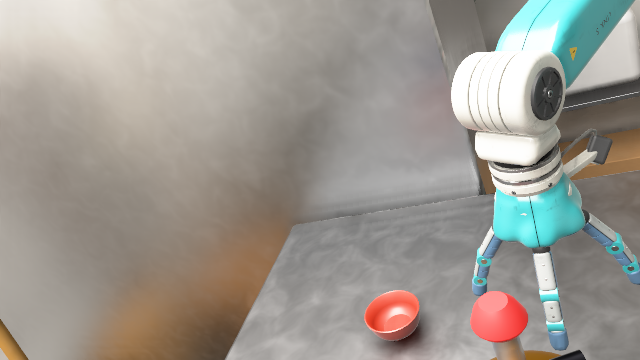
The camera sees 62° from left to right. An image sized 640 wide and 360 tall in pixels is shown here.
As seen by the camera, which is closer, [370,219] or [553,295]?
[553,295]

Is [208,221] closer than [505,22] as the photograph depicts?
Yes

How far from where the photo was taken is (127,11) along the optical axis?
1.107 meters

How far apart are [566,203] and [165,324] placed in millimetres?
1499

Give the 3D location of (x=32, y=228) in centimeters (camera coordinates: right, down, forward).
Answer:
(-87.1, 14.7, 162.1)

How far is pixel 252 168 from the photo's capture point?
1247 mm

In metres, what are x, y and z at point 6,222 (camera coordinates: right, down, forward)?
(-0.962, 0.130, 1.642)

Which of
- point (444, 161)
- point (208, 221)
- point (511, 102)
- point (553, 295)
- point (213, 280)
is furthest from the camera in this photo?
point (213, 280)

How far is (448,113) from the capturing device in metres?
1.032

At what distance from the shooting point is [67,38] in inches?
46.79

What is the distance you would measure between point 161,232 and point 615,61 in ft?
4.500

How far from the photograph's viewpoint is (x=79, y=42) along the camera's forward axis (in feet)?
3.889

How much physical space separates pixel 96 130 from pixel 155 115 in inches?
7.46

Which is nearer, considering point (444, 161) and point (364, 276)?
point (364, 276)

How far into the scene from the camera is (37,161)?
1445 millimetres

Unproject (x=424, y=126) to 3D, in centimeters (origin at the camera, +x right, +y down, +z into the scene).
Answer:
(20.7, -10.6, 106.2)

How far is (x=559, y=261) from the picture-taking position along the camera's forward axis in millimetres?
849

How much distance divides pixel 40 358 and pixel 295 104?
165.1 centimetres

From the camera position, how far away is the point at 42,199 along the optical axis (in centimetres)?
153.0

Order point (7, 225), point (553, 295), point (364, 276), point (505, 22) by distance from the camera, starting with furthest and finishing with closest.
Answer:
1. point (505, 22)
2. point (7, 225)
3. point (364, 276)
4. point (553, 295)

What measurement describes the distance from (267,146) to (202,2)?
0.331 meters

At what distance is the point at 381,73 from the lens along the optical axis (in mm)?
1025

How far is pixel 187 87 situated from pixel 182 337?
91.1 centimetres
